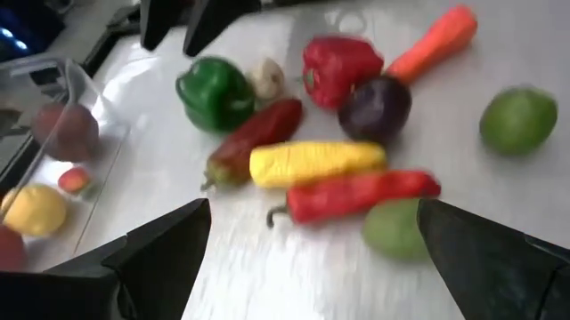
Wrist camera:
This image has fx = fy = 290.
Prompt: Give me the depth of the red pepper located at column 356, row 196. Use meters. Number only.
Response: 0.221

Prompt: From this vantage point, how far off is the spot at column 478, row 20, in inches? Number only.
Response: 12.4

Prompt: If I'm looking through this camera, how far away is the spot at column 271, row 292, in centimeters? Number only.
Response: 22.9

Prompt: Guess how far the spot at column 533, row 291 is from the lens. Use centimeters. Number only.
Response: 6.2

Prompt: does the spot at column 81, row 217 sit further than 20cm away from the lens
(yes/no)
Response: yes

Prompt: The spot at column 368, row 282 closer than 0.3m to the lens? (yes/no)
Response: yes

